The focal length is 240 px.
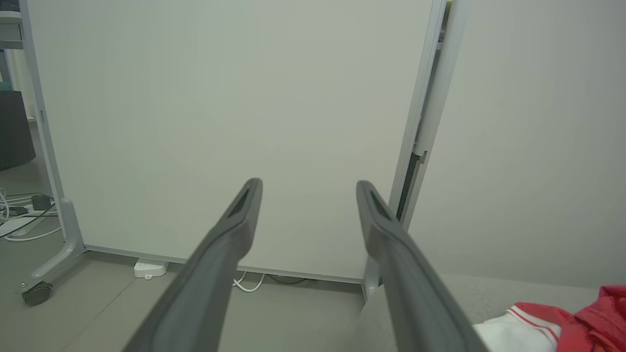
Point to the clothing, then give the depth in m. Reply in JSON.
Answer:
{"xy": [562, 323], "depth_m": 0.238}

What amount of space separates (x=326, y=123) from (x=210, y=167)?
13.09 inches

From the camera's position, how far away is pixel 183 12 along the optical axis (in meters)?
0.525

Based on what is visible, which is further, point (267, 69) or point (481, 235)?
point (481, 235)

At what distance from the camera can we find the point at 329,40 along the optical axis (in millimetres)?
531

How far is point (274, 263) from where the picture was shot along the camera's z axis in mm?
737

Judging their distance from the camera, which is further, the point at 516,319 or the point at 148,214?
the point at 148,214

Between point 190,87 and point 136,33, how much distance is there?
0.169 metres

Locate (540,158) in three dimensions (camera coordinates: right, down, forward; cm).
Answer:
(59.0, -3.9, 59.2)

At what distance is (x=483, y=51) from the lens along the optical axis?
525 millimetres

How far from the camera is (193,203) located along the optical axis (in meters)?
0.682

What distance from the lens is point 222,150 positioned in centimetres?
62.6

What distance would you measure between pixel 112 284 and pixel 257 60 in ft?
2.622

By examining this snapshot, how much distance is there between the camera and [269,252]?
2.375ft

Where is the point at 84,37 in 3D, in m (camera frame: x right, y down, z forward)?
(-0.552, -0.330, 0.551)

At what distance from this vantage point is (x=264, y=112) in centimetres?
58.9

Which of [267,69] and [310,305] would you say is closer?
[267,69]

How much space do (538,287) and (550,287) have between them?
0.076 feet
